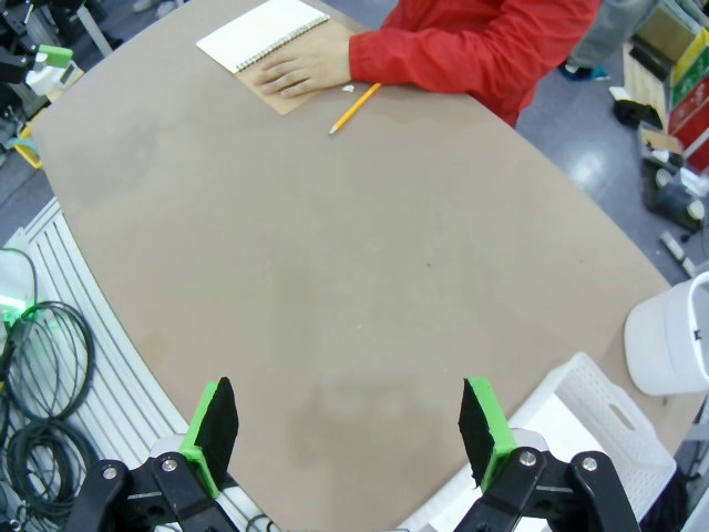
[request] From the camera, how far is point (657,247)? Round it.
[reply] ~57 in
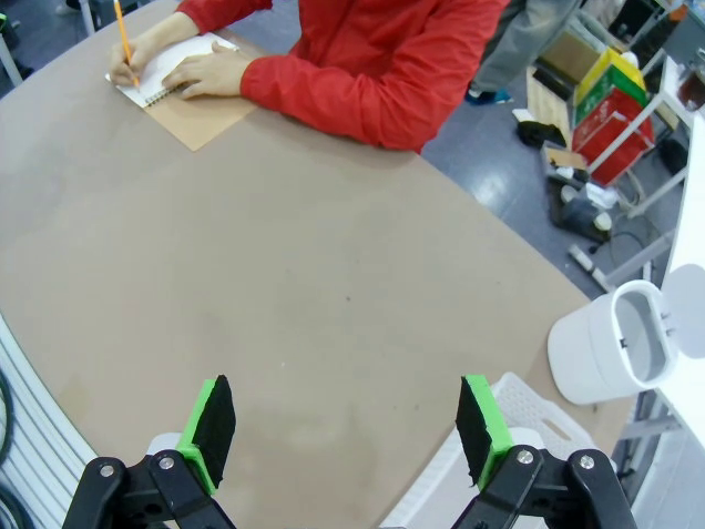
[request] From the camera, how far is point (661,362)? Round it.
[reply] ~16 in
